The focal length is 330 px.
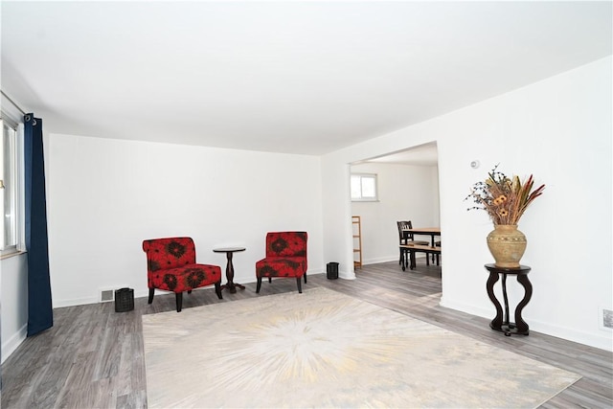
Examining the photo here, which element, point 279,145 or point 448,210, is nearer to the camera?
point 448,210

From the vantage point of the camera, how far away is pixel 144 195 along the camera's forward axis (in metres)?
5.05

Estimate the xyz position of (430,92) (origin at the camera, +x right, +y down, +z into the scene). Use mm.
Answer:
(1245, -1125, 3277)

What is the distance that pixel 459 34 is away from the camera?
2221 millimetres

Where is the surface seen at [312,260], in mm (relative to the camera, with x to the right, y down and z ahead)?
(124, 1104, 6488)

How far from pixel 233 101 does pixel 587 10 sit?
9.33 ft

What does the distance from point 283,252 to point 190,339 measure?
2504 millimetres

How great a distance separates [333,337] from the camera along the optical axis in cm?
309

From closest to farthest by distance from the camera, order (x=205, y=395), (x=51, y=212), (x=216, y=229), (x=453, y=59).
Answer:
1. (x=205, y=395)
2. (x=453, y=59)
3. (x=51, y=212)
4. (x=216, y=229)

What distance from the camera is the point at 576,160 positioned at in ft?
9.37

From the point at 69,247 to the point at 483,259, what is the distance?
535 centimetres

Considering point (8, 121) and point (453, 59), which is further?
point (8, 121)

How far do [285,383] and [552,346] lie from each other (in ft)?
7.51

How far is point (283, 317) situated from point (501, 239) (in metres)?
2.39

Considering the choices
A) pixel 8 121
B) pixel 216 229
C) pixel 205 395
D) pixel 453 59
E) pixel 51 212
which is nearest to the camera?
pixel 205 395

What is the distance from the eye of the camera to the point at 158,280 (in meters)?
4.17

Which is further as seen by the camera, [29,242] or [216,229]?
[216,229]

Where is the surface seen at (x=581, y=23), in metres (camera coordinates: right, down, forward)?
(1.80, -1.18, 2.13)

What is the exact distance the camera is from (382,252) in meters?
7.82

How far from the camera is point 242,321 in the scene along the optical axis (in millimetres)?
3650

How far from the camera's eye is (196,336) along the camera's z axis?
10.5ft

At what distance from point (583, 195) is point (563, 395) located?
167cm

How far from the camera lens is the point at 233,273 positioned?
205 inches
